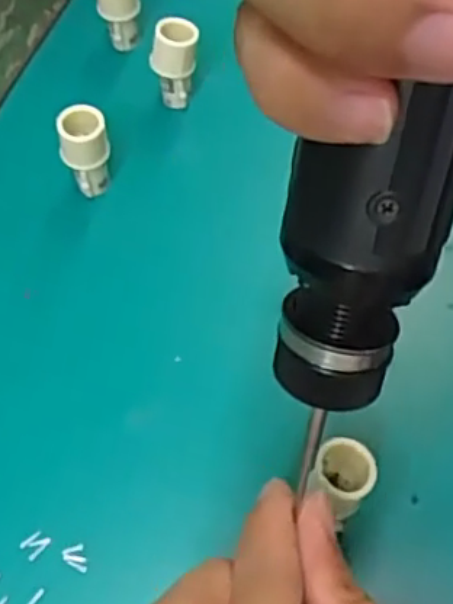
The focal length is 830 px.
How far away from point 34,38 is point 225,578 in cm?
29.6

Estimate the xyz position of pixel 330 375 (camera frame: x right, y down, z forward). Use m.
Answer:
(0.022, 0.015, 0.175)

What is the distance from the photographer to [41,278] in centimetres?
34.6

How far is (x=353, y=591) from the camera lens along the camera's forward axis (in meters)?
0.204

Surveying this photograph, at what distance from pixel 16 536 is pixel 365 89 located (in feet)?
0.706

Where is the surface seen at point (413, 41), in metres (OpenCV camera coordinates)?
(0.028, -0.040, 0.122)

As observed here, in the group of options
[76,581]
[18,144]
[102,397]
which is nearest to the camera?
[76,581]

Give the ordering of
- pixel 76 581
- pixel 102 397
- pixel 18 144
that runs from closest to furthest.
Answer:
pixel 76 581, pixel 102 397, pixel 18 144

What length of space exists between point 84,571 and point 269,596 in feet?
0.353

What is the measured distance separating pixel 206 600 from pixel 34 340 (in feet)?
0.514

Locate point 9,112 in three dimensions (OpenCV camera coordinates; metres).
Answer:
(-0.102, -0.089, 0.383)

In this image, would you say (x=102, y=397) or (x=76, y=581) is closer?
(x=76, y=581)

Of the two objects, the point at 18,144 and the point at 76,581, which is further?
the point at 18,144

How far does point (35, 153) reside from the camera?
377 millimetres

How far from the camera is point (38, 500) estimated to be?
0.969 feet

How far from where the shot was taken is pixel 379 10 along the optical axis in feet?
0.396

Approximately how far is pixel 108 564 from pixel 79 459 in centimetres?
3.7

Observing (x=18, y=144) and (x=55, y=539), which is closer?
(x=55, y=539)

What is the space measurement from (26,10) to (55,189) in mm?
112

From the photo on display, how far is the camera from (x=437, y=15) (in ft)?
0.395

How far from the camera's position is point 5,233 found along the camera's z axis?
356mm

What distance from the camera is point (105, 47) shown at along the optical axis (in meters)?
0.406

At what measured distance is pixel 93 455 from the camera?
30.3 centimetres
